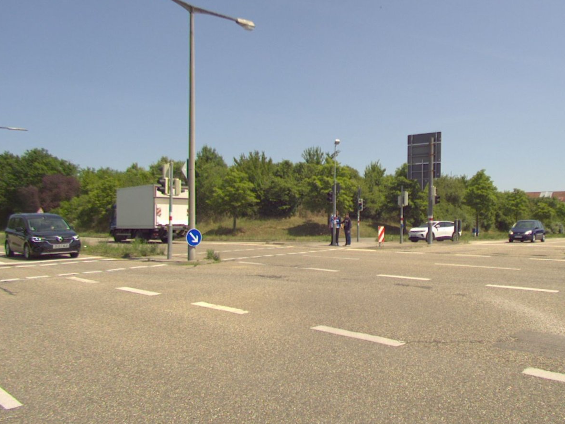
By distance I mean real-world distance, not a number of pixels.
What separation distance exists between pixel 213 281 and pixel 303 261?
19.9 feet

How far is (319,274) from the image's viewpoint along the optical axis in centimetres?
1277

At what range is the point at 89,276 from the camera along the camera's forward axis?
45.1 ft

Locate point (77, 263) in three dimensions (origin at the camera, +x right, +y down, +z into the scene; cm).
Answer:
(-721, 179, 1804)

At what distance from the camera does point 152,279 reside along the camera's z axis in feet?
41.6

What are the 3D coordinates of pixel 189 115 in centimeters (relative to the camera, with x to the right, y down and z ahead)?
(-318, -327, 1716)

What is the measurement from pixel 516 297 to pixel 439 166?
2069cm

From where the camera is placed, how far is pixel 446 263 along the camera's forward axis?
49.0 ft

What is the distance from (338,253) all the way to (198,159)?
35417mm

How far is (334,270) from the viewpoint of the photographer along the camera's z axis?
45.9ft

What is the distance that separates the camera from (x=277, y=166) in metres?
58.5

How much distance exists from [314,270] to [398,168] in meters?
38.7

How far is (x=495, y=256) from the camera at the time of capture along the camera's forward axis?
57.1 feet

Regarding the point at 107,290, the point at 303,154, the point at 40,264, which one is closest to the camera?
the point at 107,290

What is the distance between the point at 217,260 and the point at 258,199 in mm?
33612

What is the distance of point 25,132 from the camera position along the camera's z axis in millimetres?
43119

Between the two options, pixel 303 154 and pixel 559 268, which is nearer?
pixel 559 268

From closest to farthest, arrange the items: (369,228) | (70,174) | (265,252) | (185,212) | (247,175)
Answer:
(265,252), (185,212), (369,228), (247,175), (70,174)

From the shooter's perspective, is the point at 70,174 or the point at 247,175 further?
the point at 70,174

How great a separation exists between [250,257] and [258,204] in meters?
31.4

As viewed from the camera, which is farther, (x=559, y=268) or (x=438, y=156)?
(x=438, y=156)

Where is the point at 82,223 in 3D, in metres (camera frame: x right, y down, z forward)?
(-25.19, 1.43, 64.50)

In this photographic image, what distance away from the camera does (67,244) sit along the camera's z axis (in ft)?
65.2
